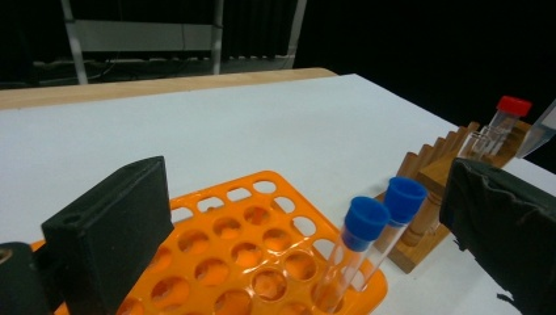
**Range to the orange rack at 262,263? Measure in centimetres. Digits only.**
16.2

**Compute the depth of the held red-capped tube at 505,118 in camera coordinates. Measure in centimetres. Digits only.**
23.7

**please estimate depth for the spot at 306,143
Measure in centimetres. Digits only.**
37.1

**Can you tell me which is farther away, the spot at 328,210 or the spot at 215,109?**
spot at 215,109

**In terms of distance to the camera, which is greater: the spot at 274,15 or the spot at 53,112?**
spot at 274,15

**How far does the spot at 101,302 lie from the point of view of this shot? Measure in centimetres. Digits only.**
5.8

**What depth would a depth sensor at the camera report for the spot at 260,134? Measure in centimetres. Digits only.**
36.9

